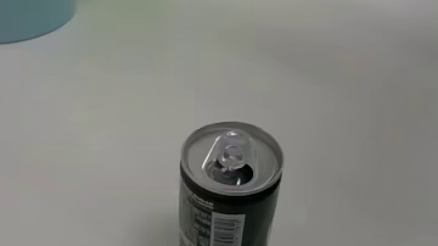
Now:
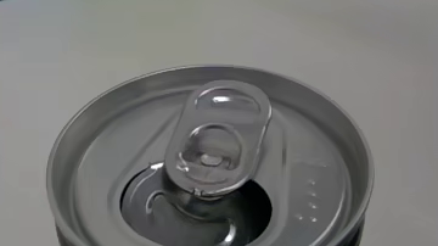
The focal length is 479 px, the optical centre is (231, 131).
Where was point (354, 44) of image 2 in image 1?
[286, 73]
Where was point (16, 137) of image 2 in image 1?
[81, 140]
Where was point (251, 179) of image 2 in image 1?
[246, 163]
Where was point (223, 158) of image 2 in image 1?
[236, 157]
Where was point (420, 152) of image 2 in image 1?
[322, 145]
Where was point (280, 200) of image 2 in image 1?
[255, 170]
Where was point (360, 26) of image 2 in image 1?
[290, 59]
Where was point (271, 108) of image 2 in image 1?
[250, 138]
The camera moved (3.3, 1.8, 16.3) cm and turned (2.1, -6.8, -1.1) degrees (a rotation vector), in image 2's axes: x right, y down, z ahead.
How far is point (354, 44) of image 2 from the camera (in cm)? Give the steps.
In image 1: (286, 73)
Lens distortion: small
Corrected for the turn = (286, 73) rotated by (-2.1, 6.8, 1.1) degrees = (345, 91)
Parallax in y = 91 - 44 = 47 px
Pixels from centre = 91 - 131 = -40 px
Depth = (focal length * move down - pixels from centre * move ahead) / parallax = (479 * 1.8 - (-40) * 16.3) / 47 = (862.2 - (-652)) / 47 = 1514.2 / 47 = 32.2 cm
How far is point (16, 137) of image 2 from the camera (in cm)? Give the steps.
In image 1: (81, 140)
Lens distortion: small
Corrected for the turn = (81, 140) rotated by (-2.1, 6.8, 1.1) degrees = (141, 155)
Parallax in x = 141 - 16 = 125 px
Pixels from centre = 141 - 231 = -90 px
Depth = (focal length * move right - pixels from centre * move ahead) / parallax = (479 * 3.3 - (-90) * 16.3) / 125 = (1580.7 - (-1467)) / 125 = 3047.7 / 125 = 24.4 cm
